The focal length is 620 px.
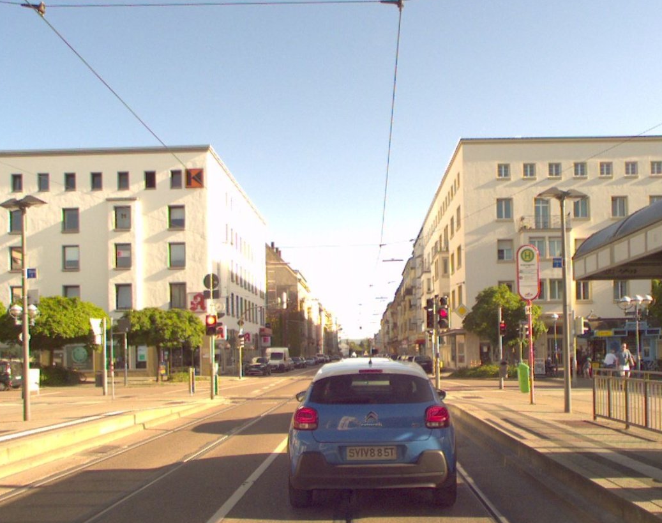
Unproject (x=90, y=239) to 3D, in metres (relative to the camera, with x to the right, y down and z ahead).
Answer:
(-18.63, -1.43, 50.19)

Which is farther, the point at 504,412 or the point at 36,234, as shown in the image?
the point at 36,234

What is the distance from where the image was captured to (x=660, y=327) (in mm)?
36417

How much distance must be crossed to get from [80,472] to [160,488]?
1.90 m

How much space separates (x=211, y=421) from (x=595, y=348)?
105ft

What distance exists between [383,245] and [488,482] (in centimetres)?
1652

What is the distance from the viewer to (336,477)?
18.4 feet

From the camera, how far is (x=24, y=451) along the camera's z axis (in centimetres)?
900

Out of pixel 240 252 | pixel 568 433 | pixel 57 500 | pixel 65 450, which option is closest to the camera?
pixel 57 500

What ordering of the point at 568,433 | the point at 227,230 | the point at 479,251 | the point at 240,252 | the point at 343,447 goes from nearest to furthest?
the point at 343,447 < the point at 568,433 < the point at 479,251 < the point at 227,230 < the point at 240,252

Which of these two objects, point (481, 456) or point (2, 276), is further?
point (2, 276)

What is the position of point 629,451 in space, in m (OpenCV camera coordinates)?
(3.54, 2.22, 6.91)

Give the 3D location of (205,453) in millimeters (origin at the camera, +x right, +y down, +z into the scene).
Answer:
(-2009, 3061, 9730)

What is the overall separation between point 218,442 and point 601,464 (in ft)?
23.6

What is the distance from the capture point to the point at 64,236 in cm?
5035

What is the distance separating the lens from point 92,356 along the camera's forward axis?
48.9 meters

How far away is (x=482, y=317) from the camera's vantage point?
38081 millimetres

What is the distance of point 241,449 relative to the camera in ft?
32.6

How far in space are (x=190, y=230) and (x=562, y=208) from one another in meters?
40.0

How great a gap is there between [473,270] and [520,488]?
4266cm

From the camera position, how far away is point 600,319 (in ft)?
127

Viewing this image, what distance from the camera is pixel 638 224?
6.36 m

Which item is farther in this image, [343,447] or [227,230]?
[227,230]
